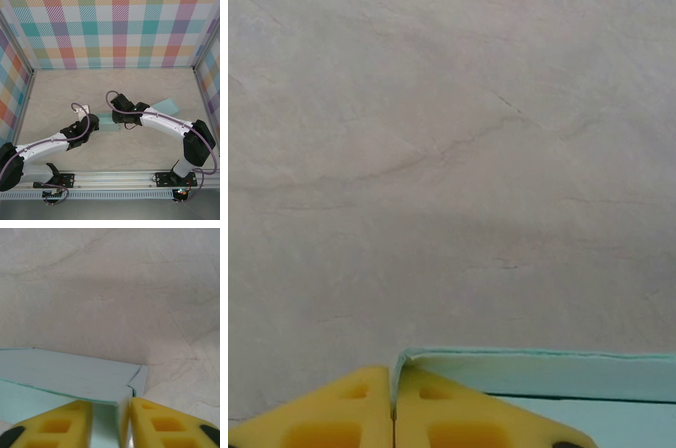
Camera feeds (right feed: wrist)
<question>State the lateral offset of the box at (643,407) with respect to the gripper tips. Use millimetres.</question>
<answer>61 millimetres to the right</answer>
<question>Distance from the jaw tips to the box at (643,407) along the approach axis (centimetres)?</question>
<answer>1.5 centimetres</answer>
